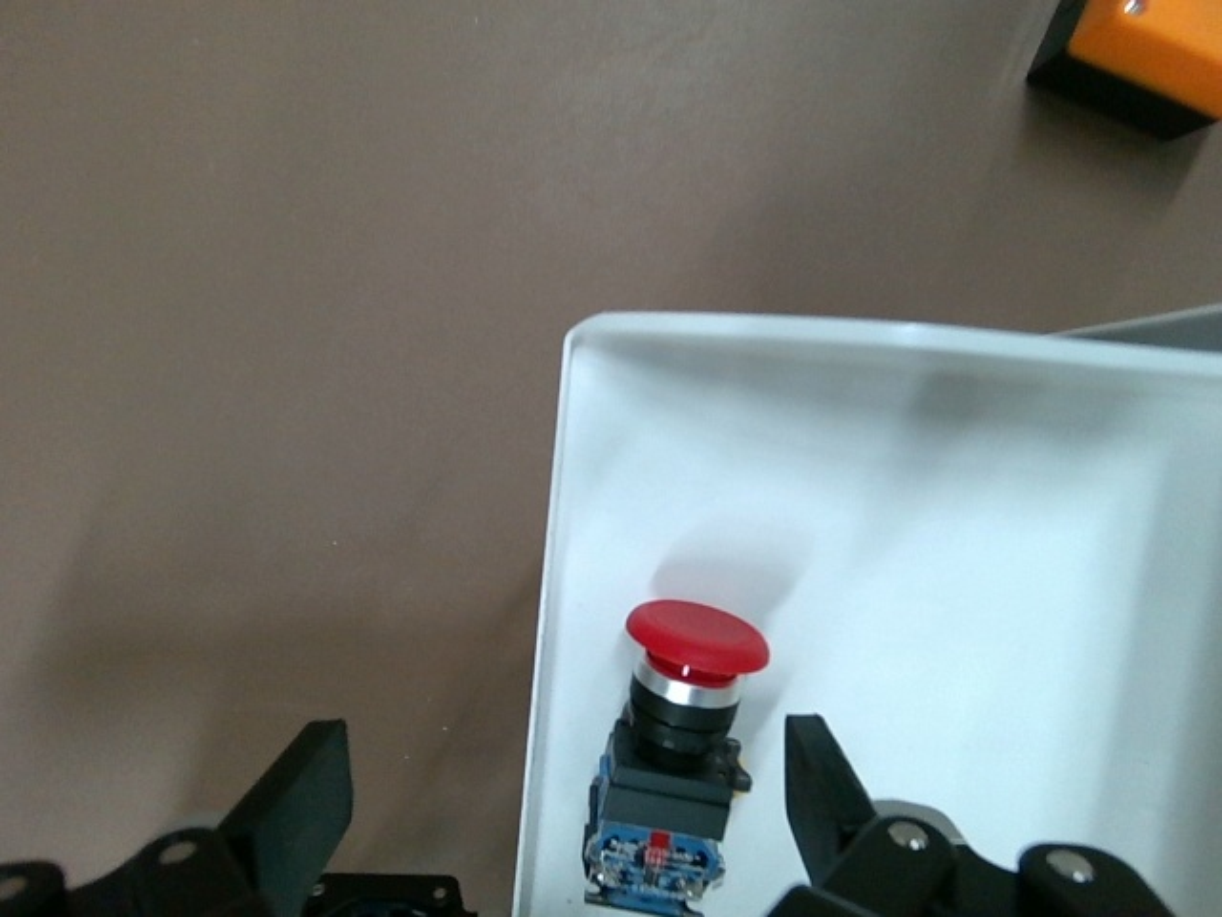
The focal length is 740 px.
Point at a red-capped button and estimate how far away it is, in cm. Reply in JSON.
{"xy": [697, 644], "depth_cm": 19.6}
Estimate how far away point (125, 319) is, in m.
0.352
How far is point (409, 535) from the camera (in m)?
0.366
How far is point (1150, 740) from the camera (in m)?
0.216
